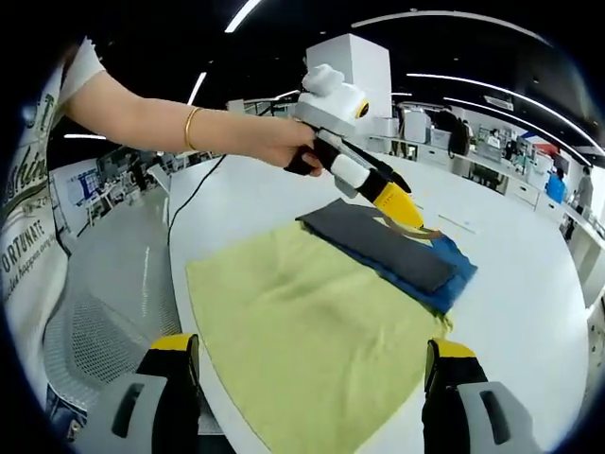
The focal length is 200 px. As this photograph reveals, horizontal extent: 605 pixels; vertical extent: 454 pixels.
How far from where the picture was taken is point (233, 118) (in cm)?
18.4

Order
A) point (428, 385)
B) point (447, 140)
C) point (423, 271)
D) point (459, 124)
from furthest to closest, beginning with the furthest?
point (447, 140) → point (459, 124) → point (423, 271) → point (428, 385)

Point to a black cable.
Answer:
(197, 189)

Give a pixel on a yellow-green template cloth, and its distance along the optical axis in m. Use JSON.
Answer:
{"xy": [302, 326], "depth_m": 0.221}

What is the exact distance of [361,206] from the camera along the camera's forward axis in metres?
0.466

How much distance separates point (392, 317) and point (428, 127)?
2626 mm

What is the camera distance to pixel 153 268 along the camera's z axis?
12.75 inches

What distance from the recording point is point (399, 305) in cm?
23.2

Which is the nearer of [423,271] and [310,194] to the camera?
[423,271]

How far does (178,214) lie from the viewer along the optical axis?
0.540m

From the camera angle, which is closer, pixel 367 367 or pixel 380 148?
pixel 367 367

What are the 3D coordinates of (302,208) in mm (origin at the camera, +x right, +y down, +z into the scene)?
(-20, -91, 481)

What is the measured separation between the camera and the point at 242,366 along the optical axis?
0.586 ft

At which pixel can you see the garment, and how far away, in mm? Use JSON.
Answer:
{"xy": [392, 248], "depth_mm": 323}

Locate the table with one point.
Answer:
(510,274)

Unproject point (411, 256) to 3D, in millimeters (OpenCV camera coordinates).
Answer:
(168, 18, 301)

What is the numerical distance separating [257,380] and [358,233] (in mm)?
297

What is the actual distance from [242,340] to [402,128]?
280.0 centimetres

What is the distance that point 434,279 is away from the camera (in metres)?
0.254

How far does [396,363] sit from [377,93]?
3512 millimetres

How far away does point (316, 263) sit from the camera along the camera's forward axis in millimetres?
311
